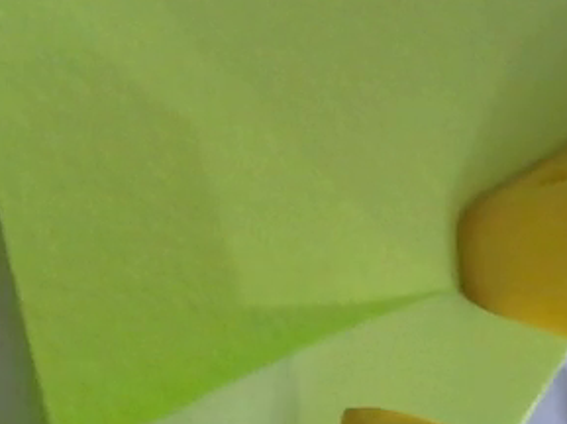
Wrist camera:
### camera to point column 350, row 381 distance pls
147 mm

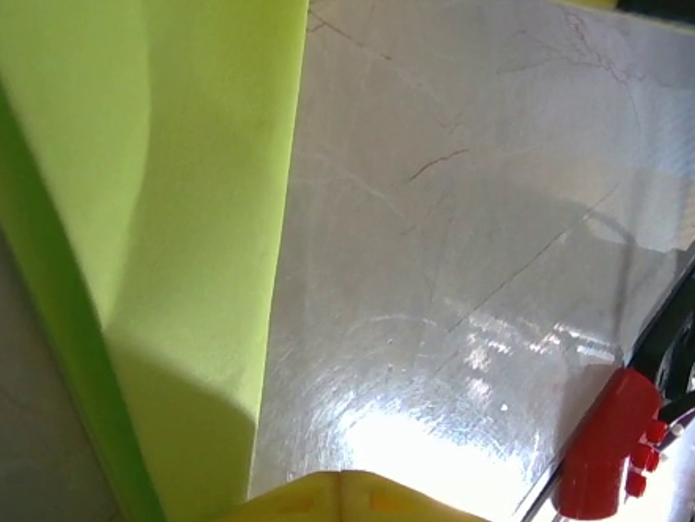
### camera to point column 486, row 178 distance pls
124 mm

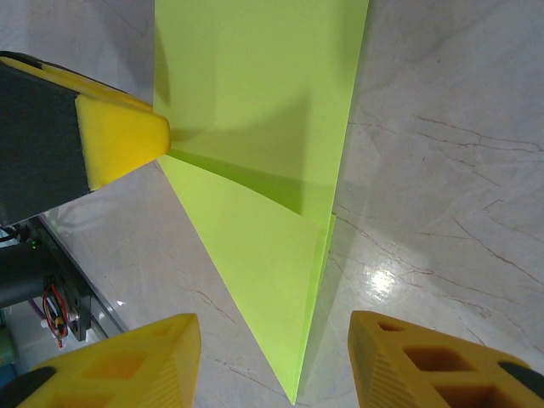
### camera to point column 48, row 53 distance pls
285 mm

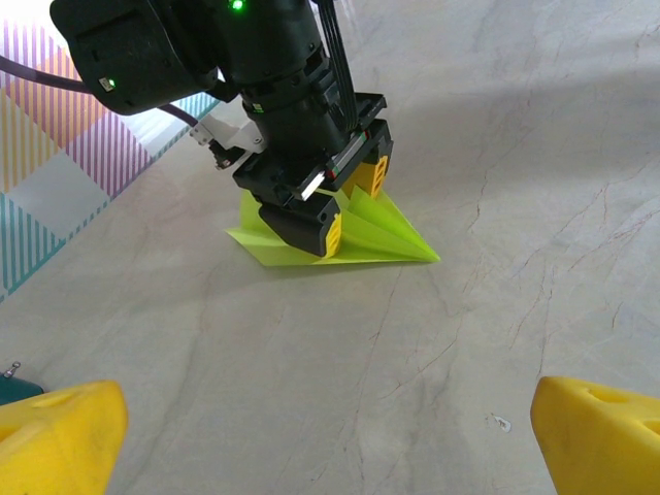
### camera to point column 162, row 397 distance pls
306 mm

